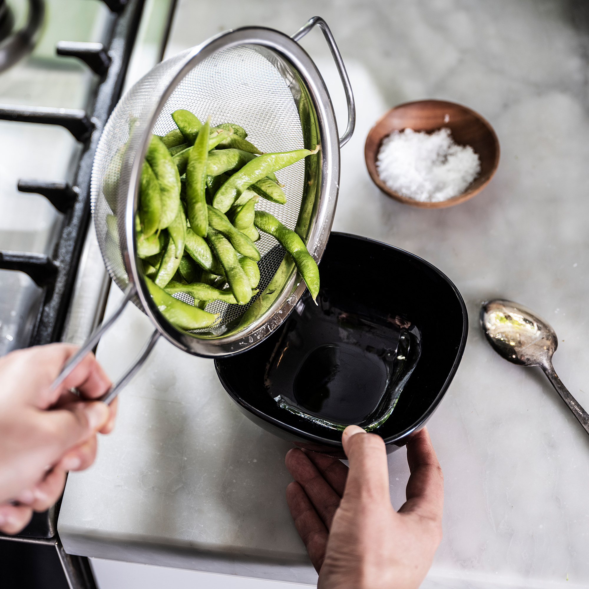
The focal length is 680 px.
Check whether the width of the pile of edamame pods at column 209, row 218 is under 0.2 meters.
yes
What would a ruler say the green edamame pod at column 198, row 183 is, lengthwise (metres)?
0.063
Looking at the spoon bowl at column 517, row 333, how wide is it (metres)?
0.036
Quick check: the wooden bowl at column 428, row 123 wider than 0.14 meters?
no
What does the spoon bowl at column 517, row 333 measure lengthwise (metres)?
0.055
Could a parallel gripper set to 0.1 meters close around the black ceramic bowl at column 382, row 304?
no
